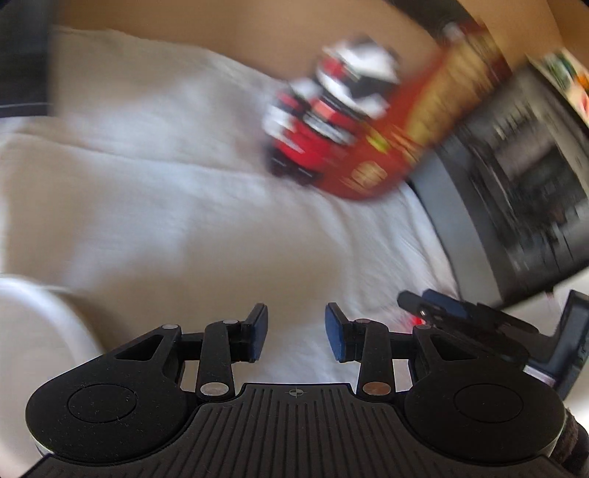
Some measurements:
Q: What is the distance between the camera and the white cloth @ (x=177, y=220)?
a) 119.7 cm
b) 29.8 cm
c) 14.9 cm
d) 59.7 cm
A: b
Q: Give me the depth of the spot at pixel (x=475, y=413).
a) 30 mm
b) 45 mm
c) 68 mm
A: b
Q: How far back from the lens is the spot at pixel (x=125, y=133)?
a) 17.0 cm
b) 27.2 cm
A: b
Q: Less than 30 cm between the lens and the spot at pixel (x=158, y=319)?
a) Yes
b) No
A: a
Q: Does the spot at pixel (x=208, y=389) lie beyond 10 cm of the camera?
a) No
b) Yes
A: a
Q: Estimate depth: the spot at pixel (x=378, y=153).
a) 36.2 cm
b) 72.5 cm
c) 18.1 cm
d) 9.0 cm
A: a
